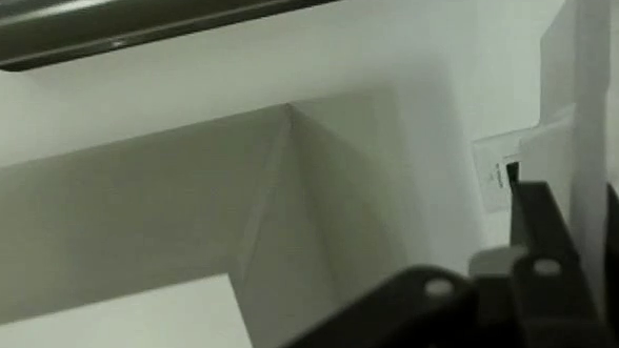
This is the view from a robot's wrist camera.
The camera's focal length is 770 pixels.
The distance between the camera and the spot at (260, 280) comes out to 46 cm.
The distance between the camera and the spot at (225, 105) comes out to 69 cm.
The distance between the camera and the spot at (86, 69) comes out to 69 cm.
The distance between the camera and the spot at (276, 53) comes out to 67 cm.
